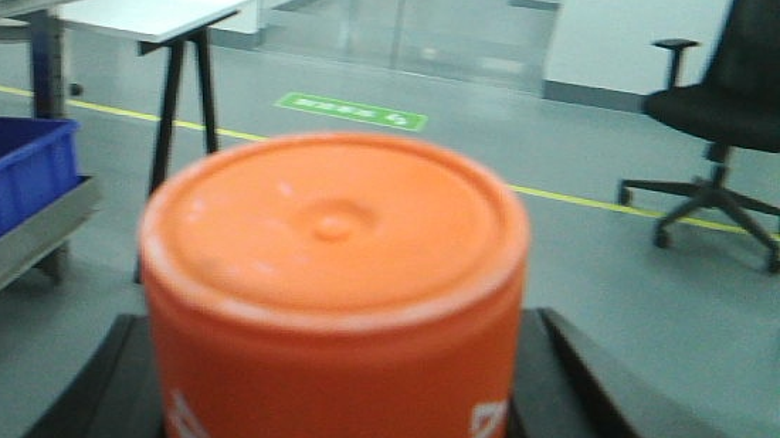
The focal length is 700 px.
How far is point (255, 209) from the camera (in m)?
0.083
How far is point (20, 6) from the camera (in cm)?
134.4
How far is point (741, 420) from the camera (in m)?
1.663
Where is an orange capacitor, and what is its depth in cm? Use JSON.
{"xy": [335, 318], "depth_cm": 6.7}
